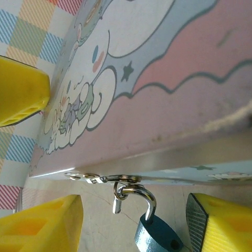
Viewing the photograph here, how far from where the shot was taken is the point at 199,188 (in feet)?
0.37

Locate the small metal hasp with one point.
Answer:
[103,178]

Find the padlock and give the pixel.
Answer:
(156,237)

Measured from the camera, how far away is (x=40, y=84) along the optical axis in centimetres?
15.5

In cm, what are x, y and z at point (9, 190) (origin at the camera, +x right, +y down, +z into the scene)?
(-39.4, 21.8, 70.3)

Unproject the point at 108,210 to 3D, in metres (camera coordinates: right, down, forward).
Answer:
(-0.016, 0.077, 0.186)

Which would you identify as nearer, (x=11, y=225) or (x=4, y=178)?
(x=11, y=225)

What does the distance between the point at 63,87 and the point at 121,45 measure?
72 millimetres

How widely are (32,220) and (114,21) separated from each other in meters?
0.08

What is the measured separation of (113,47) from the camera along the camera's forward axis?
0.07 m

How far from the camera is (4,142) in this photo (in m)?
0.67

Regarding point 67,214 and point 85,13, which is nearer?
point 67,214

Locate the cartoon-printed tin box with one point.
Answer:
(212, 73)

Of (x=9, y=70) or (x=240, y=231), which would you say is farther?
(x=9, y=70)

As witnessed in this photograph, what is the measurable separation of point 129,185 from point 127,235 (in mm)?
79

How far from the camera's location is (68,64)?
13.4 centimetres

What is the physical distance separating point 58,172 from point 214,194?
77 millimetres

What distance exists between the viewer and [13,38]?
62.9 centimetres

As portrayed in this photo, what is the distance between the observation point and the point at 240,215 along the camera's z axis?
0.230 feet

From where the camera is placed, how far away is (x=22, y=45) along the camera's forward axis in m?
0.64
